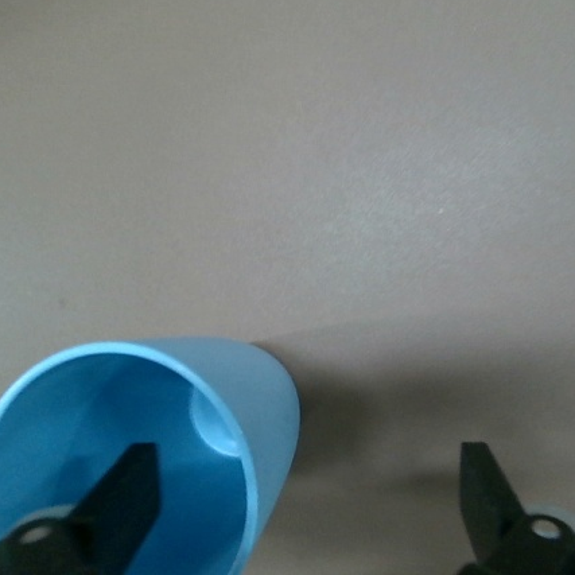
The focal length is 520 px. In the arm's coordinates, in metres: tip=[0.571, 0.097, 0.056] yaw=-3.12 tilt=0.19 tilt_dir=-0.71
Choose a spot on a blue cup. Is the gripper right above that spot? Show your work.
Blue cup: pixel (214, 400)
Where the gripper would land: (338, 409)
Error right in the image ≈ -0.016 m
Error up in the image ≈ 0.025 m
Image right, in the arm's axes = (cos(yaw), sin(yaw)) = (cos(-3.12), sin(-3.12)) = (-1.000, -0.022)
Image up, in the arm's axes = (-sin(yaw), cos(yaw)) = (0.022, -1.000)
Move = error right × image right + error up × image up = -0.016 × (-1.000, -0.022) + 0.025 × (0.022, -1.000) = (0.017, -0.025) m
Target = tip + move = (0.571, 0.097) + (0.017, -0.025) = (0.588, 0.072) m
Distance to move = √(0.017² + (-0.025)²) = 0.030 m
Lined up (within 0.02 m)? 0.030 ≥ 0.02, so no
